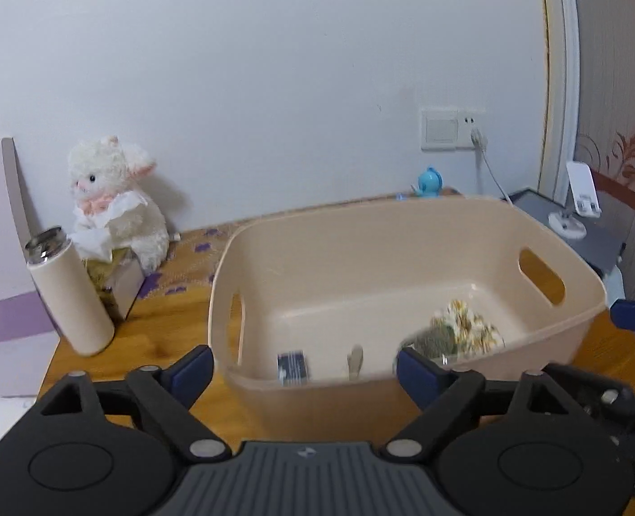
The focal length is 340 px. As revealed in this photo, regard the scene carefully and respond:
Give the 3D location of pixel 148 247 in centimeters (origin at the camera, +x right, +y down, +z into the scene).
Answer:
(-26.3, -1.8, 47.6)

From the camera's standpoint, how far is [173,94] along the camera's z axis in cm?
48.1

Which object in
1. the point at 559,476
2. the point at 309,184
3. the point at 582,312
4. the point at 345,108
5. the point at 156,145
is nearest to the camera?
the point at 559,476

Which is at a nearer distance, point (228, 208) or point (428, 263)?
point (428, 263)

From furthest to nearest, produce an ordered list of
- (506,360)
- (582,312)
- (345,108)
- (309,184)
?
(309,184) > (345,108) > (582,312) > (506,360)

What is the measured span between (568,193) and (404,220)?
28.99 inches

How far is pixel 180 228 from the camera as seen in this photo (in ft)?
1.987

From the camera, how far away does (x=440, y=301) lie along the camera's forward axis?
37.5 cm

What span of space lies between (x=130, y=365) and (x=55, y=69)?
0.520m

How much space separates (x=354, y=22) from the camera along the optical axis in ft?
1.608

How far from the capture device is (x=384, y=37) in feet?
1.692

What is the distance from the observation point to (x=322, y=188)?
64.2 cm

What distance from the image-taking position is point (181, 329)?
0.377 m

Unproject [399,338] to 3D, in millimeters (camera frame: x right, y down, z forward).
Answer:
(86, 84, 337)

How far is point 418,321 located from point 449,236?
0.102 m

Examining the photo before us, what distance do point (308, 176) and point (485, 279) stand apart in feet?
1.240

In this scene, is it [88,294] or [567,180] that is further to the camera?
[567,180]

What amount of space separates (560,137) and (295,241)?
32.30 inches

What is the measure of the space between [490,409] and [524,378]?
0.014 m

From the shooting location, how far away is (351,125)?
59.1 centimetres

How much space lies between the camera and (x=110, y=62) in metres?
0.415

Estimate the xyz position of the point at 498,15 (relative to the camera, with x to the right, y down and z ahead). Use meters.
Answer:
(0.405, -0.543, 0.517)
